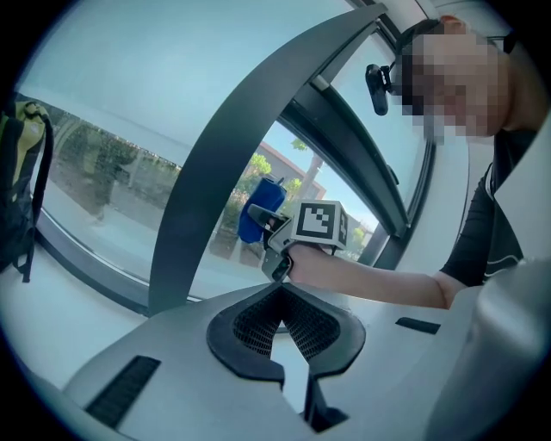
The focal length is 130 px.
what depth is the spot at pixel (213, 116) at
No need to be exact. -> The spot at pixel (213, 116) has a depth from the camera of 14 cm.
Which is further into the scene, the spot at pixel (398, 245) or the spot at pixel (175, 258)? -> Between the spot at pixel (398, 245) and the spot at pixel (175, 258), the more distant from the lens is the spot at pixel (398, 245).
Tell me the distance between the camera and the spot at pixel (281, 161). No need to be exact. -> The spot at pixel (281, 161) sits 34 cm from the camera.
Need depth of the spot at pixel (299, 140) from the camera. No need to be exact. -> The camera sees the spot at pixel (299, 140) at a depth of 32 cm.
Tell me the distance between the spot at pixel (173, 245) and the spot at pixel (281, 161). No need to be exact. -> As the crow flies, the spot at pixel (173, 245) to the spot at pixel (281, 161) is 31 cm.
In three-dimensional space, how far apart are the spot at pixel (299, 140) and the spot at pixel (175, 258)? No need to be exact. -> The estimated distance from the spot at pixel (175, 258) to the spot at pixel (299, 140) is 39 cm.
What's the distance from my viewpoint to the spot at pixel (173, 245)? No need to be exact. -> In this image, the depth of the spot at pixel (173, 245) is roughly 17 cm.
